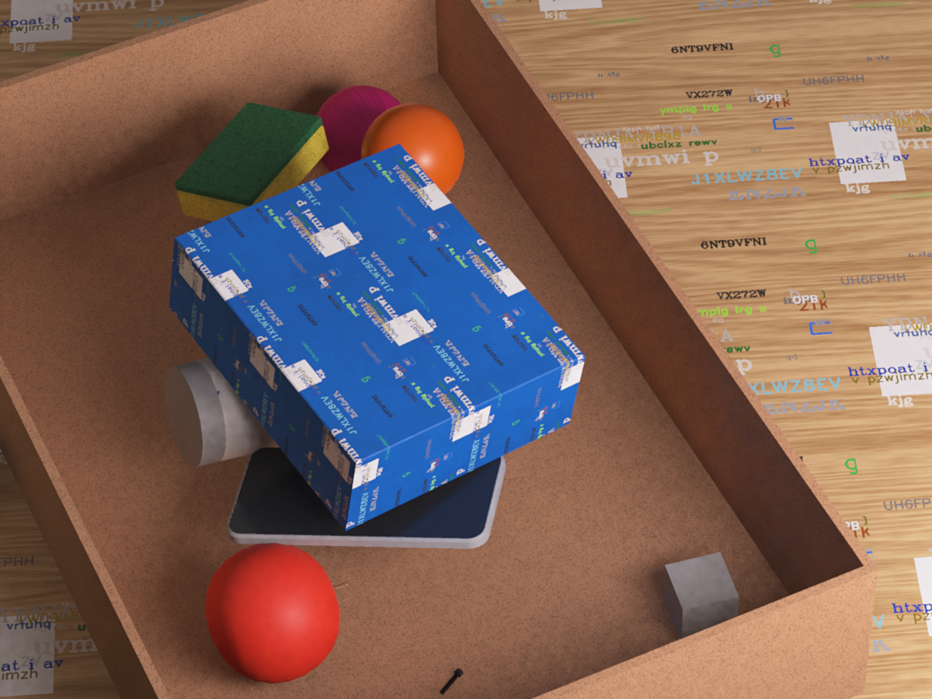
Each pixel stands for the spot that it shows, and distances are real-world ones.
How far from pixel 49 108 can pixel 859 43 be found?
1.898 feet

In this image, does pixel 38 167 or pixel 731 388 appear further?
pixel 38 167

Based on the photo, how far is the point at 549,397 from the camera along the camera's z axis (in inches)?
74.59

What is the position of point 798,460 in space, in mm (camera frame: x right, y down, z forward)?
(194, 65, 1863)

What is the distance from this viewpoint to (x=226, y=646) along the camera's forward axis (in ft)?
6.13

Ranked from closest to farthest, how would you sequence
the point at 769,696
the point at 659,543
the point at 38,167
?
the point at 769,696
the point at 659,543
the point at 38,167

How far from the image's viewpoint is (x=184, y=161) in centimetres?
220.4

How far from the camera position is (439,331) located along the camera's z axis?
74.13 inches

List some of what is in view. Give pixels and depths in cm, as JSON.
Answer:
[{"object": "bolt", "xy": [453, 679], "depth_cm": 190.5}, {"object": "block", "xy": [699, 594], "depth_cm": 190.3}]

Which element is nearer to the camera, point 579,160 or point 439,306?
point 439,306

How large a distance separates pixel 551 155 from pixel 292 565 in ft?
1.20

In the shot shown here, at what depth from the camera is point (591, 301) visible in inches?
82.99

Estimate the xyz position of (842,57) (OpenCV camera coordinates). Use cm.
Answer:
(26.6, -20.6, 226.0)

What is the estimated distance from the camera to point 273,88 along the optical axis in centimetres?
219.6

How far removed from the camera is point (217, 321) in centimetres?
190.0

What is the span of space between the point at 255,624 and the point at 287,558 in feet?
0.15

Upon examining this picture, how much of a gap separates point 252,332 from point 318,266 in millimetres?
66

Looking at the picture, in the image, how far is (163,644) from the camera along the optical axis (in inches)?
76.07
